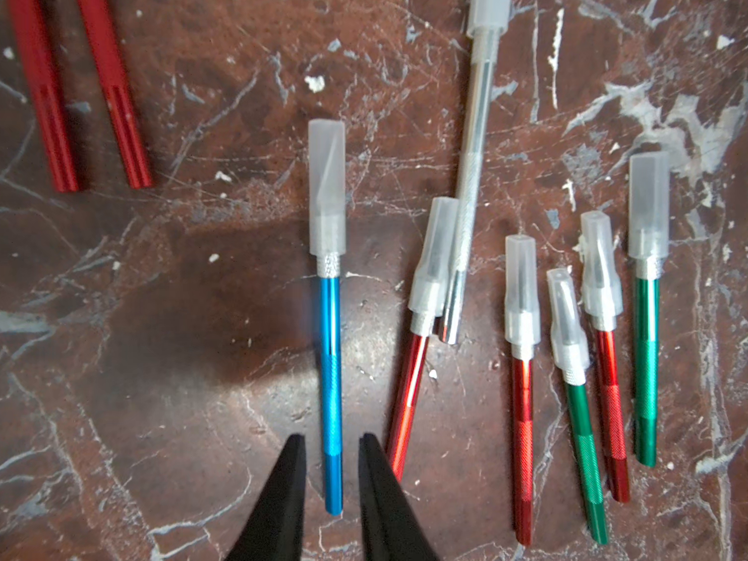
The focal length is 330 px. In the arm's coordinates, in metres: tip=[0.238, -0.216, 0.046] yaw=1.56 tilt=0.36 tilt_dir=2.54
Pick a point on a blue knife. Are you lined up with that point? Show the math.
Blue knife: at (329, 377)
Spot straight below the gripper: (312, 384)
Gap right in the picture ≈ 0.005 m
Gap up in the picture ≈ 0.006 m
Picture right, in the arm's axes = (cos(yaw), sin(yaw)) = (cos(1.56), sin(1.56)) = (0.011, 1.000)
Picture up, in the arm's axes = (-sin(yaw), cos(yaw)) = (-1.000, 0.011)
Move = gap right * picture right + gap up * picture up = 0.005 * (0.011, 1.000) + 0.006 * (-1.000, 0.011) = (-0.006, 0.005) m
New position = tip + move = (0.238, -0.216) + (-0.006, 0.005) = (0.232, -0.211) m
Length of the move = sqrt((-0.006)^2 + 0.005^2) = 0.008 m
Lined up (within 0.02 m)? 0.008 < 0.02, so yes
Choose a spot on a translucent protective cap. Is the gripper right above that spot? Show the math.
Translucent protective cap: at (326, 187)
Spot straight below the gripper: (312, 384)
Gap right in the picture ≈ 0.003 m
Gap up in the picture ≈ 0.070 m
Picture right, in the arm's axes = (cos(yaw), sin(yaw)) = (cos(1.56), sin(1.56)) = (0.011, 1.000)
Picture up, in the arm's axes = (-sin(yaw), cos(yaw)) = (-1.000, 0.011)
Move = gap right * picture right + gap up * picture up = 0.003 * (0.011, 1.000) + 0.070 * (-1.000, 0.011) = (-0.070, 0.004) m
New position = tip + move = (0.238, -0.216) + (-0.070, 0.004) = (0.168, -0.212) m
Length of the move = sqrt((-0.070)^2 + 0.004^2) = 0.070 m
Lined up (within 0.02 m)? 0.070 >= 0.02, so no
